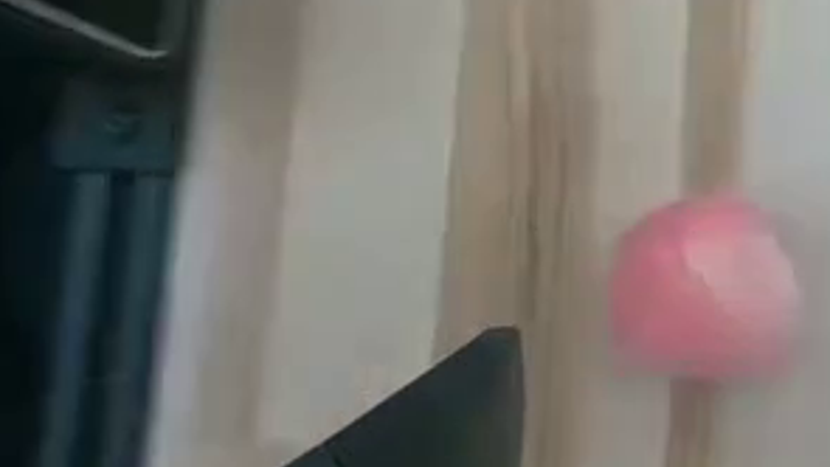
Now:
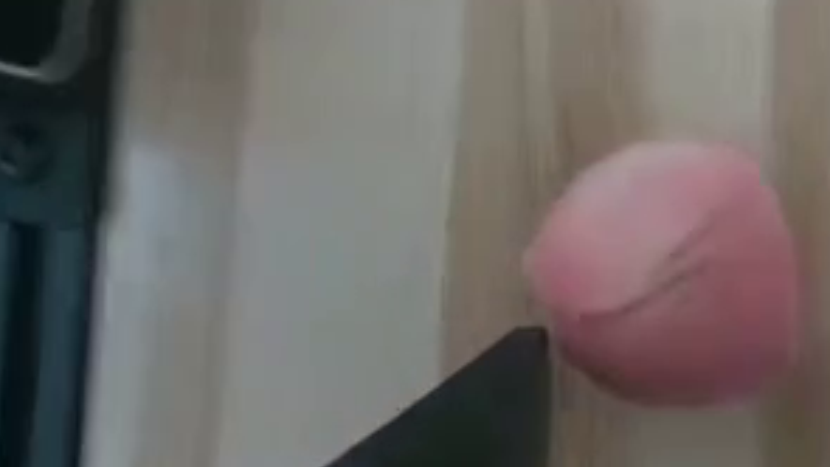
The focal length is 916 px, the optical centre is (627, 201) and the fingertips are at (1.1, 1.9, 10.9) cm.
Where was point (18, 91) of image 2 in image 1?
[135, 66]
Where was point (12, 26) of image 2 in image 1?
[135, 17]
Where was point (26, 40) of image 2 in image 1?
[143, 29]
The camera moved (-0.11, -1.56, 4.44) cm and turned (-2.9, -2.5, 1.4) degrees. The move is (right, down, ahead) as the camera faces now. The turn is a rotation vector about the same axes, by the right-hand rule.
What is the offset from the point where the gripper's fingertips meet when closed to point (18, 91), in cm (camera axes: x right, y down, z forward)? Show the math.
Match in image 1: (135, 66)
Lens distortion: small
With the camera's turn undone = (135, 66) rotated by (2.9, 2.5, -1.4) degrees = (178, 33)
Parallax in x = 178 - 18 = 160 px
Pixels from centre = 178 - 627 = -449 px
Depth = (focal length * move right - pixels from centre * move ahead) / parallax = (916 * (-0.11) - (-449) * 4.44) / 160 = (-100.76 - (-1993.56)) / 160 = 1892.8 / 160 = 11.8 cm
Right of the camera = (x - centre x) * depth / focal length = (18 - 627) * 11.8 / 916 = -7.8 cm
Down from the camera = (y - centre y) * depth / focal length = (91 - 201) * 11.8 / 916 = -1.4 cm
From the fingertips = (right, down, depth) - fingertips = (-7.8, -1.4, 11.8) - (1.1, 1.9, 10.9) = (-8.9, -3.3, 0.9) cm
If I closed now, would that point be between the fingertips? no
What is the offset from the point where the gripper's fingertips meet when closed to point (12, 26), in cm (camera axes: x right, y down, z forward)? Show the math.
Match in image 1: (135, 17)
Lens distortion: small
With the camera's turn undone = (135, 17) rotated by (2.9, 2.5, -1.4) degrees = (175, -16)
Parallax in x = 175 - 12 = 163 px
Pixels from centre = 175 - 627 = -452 px
Depth = (focal length * move right - pixels from centre * move ahead) / parallax = (916 * (-0.11) - (-452) * 4.44) / 163 = (-100.76 - (-2006.88)) / 163 = 1906.12 / 163 = 11.7 cm
Right of the camera ≈ -8.0 cm
Down from the camera ≈ -2.3 cm
From the fingertips = (right, down, depth) - fingertips = (-8.0, -2.3, 11.7) - (1.1, 1.9, 10.9) = (-9.1, -4.2, 0.8) cm
If I closed now, would that point be between the fingertips? no
